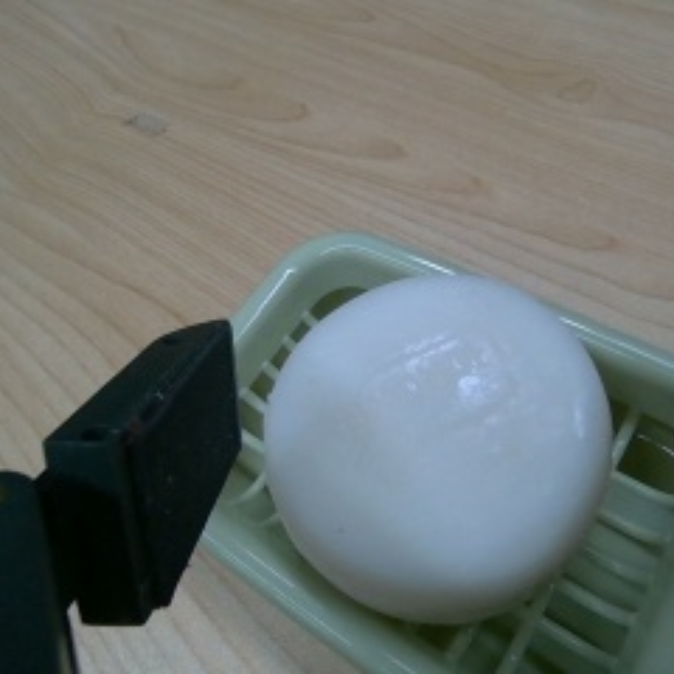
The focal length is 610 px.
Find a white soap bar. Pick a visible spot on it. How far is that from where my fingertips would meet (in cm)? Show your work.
Where the fingertips would meet: pixel (457, 372), depth ≈ 11.2 cm
White soap bar: pixel (442, 428), depth ≈ 10.7 cm
Ahead = object depth - fingertip depth = 10.7 - 11.2 = -0.5 cm
Right of the fingertips ≈ -0.3 cm
Down from the fingertips ≈ 0.9 cm
Total distance = √(ahead² + right² + down²) = √((-0.5)² + (-0.3)² + 0.9²) = 1.1 cm
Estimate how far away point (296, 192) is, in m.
0.221
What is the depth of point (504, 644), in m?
0.120
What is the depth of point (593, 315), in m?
0.174
